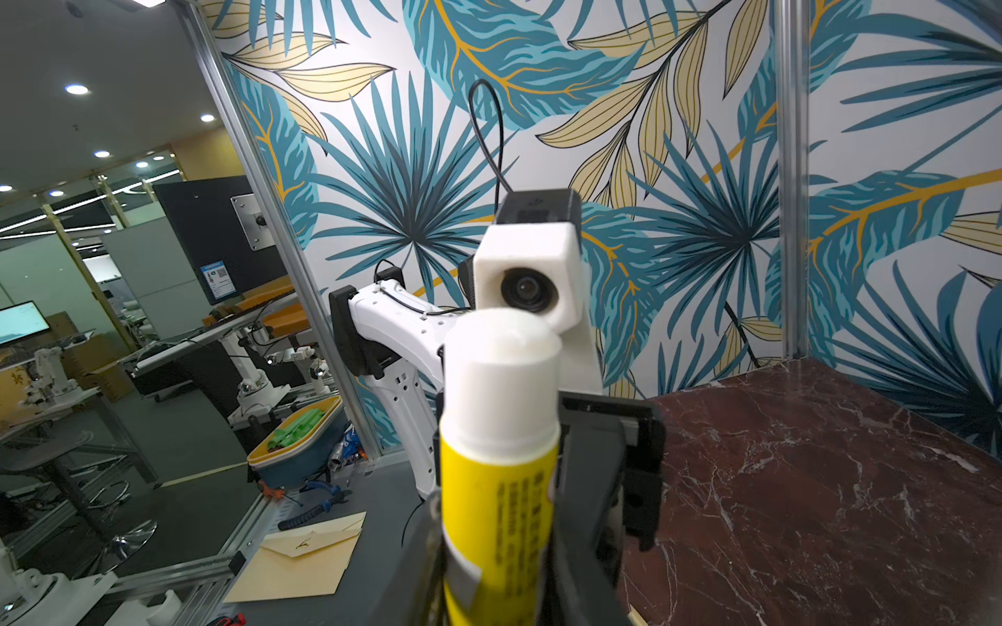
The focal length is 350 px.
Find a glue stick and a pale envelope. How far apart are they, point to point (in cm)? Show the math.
Glue stick: pixel (488, 516), depth ≈ 6.9 cm
Pale envelope: pixel (297, 566), depth ≈ 64.8 cm
Difference across the image ≈ 54.1 cm
Depth difference = 64.8 - 6.9 = 57.9 cm
Total distance = √(difference across the image² + depth difference²) = √(54.1² + 57.9²) = 79.2 cm
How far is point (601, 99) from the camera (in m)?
0.657
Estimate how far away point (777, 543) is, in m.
0.472
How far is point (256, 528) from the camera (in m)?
0.766
